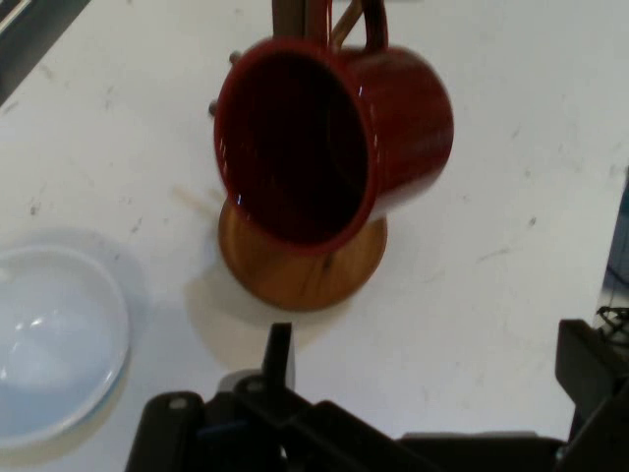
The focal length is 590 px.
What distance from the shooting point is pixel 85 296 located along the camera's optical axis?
19.25 inches

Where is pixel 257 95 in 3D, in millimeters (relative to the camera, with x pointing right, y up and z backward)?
(-30, 71, -304)

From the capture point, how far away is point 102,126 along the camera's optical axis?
0.600 meters

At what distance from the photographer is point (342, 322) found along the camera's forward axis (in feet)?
1.640

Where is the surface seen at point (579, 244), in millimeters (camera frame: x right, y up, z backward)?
(235, -8, -532)

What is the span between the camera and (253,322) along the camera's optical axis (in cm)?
50.1

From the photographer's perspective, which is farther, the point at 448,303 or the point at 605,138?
the point at 605,138

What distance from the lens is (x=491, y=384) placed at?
1.552ft

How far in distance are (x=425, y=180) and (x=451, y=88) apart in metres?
0.351

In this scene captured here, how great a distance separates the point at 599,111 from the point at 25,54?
0.605m

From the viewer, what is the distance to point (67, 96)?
61.9 centimetres

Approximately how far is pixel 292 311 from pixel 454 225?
0.553 feet

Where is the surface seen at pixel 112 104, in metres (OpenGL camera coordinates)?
(-0.207, 0.134, -0.613)

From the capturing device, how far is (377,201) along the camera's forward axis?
0.874 ft

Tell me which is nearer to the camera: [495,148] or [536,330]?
[536,330]

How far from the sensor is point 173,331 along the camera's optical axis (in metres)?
0.499

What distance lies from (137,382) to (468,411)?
262 millimetres

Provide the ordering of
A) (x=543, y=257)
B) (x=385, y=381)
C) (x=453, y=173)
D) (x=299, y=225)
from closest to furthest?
(x=299, y=225), (x=385, y=381), (x=543, y=257), (x=453, y=173)

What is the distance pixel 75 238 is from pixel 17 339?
0.334ft

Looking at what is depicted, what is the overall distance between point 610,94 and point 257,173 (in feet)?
1.488

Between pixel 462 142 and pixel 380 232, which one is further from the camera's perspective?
pixel 462 142

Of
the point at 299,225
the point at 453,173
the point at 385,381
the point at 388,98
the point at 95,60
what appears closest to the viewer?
the point at 388,98

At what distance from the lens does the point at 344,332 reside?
49.6 cm
